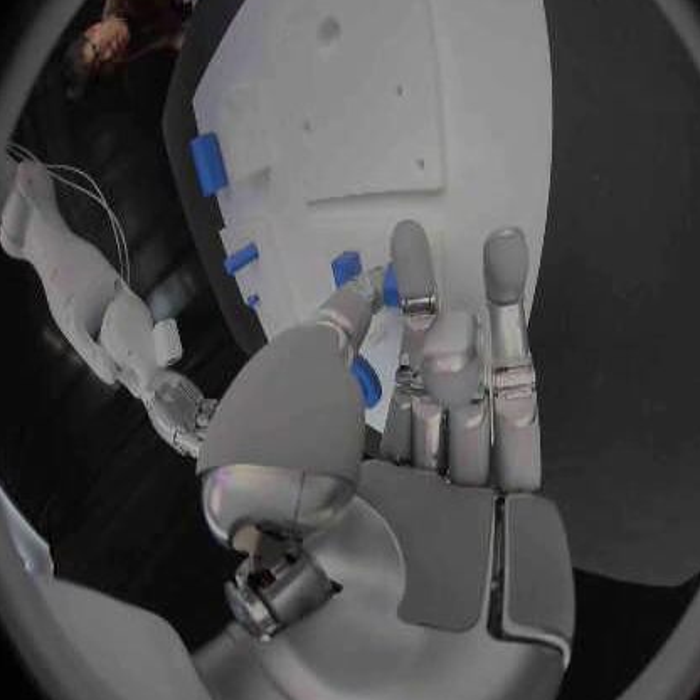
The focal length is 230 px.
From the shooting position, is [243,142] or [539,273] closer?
[539,273]

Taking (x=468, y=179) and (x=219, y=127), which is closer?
(x=468, y=179)

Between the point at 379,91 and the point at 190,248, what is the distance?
102.0 centimetres

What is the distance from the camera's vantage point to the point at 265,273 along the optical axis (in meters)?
0.247

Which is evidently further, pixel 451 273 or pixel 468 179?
pixel 451 273

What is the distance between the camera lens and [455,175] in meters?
0.087

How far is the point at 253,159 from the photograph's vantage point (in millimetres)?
153

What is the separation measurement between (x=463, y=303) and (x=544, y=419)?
96 mm

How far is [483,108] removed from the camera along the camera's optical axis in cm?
6.3

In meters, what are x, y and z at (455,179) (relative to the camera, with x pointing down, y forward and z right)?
(-0.065, 0.088, 0.049)

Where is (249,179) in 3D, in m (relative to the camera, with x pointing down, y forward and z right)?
(-0.137, 0.197, -0.106)

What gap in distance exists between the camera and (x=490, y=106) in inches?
2.38

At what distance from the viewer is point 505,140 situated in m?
0.064

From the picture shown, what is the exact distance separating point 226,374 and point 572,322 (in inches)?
48.64

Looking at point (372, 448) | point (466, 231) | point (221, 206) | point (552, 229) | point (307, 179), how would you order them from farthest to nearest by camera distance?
point (372, 448)
point (221, 206)
point (307, 179)
point (466, 231)
point (552, 229)

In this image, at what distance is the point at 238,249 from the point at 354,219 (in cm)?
19.8

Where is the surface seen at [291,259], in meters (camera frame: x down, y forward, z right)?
(-0.070, 0.215, -0.058)

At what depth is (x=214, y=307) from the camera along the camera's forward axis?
101.0 cm

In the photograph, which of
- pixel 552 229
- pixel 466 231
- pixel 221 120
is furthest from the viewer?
pixel 221 120

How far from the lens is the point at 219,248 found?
376 mm

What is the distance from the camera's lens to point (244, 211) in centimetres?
23.3

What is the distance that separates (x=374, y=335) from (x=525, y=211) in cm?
12.6
